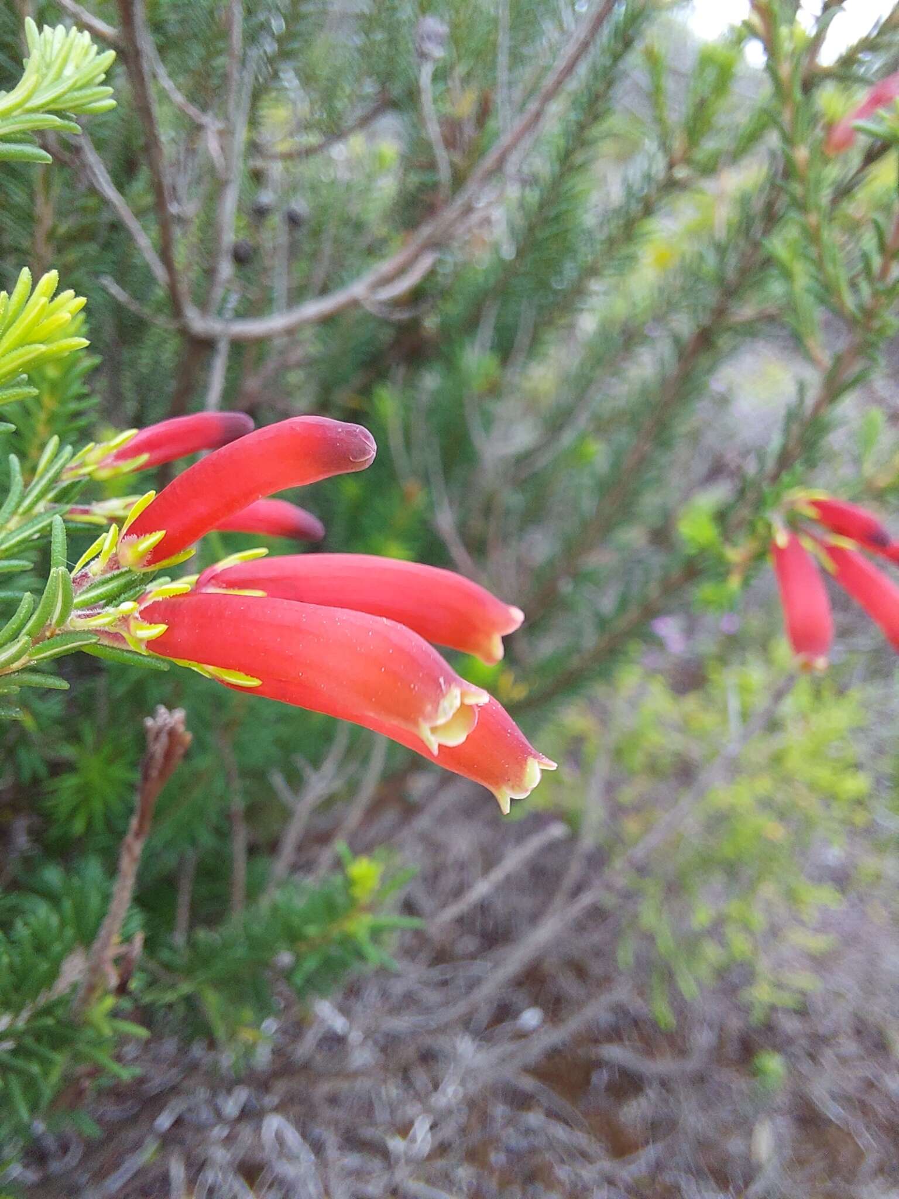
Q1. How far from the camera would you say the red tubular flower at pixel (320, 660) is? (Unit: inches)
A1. 2.3 in

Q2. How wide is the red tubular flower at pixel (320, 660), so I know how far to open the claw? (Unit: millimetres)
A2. 6 mm

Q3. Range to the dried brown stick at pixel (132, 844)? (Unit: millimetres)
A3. 80 mm

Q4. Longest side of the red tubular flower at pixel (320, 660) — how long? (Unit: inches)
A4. 0.9 in

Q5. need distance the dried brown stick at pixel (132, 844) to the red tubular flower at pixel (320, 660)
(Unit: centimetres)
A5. 3.5 cm

